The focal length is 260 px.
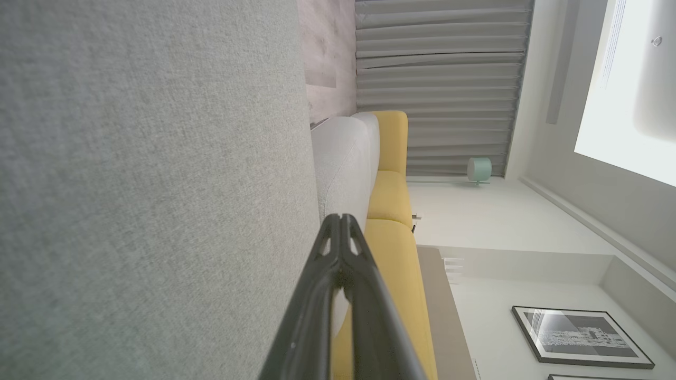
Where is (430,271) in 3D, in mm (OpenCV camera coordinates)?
(624, 472, 1722)

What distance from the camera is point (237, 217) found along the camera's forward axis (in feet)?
0.570

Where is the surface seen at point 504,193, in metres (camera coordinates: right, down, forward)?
(1.957, -0.092, 2.993)

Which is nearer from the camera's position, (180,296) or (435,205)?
(180,296)

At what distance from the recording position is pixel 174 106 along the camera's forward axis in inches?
4.86

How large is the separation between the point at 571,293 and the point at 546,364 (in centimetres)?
78.6

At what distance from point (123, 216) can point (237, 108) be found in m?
0.101

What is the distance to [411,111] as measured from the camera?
3400 millimetres

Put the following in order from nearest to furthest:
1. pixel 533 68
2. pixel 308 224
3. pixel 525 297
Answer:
pixel 308 224, pixel 525 297, pixel 533 68

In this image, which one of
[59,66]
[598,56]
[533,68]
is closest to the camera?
[59,66]

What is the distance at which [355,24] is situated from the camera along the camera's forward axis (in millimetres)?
3077

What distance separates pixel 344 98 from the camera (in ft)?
8.414

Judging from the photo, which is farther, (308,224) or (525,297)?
(525,297)

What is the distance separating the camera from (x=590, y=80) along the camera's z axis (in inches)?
92.15

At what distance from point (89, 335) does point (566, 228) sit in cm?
291.8

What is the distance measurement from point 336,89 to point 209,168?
221.5 centimetres

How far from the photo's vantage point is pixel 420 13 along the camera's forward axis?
2.968 meters

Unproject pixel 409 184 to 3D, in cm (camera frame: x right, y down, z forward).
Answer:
(94.7, -22.1, 339.4)

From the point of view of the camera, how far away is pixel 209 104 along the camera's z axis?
147mm

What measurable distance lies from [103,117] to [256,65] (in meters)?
0.134

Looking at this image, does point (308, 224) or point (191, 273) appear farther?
point (308, 224)

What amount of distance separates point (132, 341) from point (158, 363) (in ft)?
0.070

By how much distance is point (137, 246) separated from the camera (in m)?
0.107
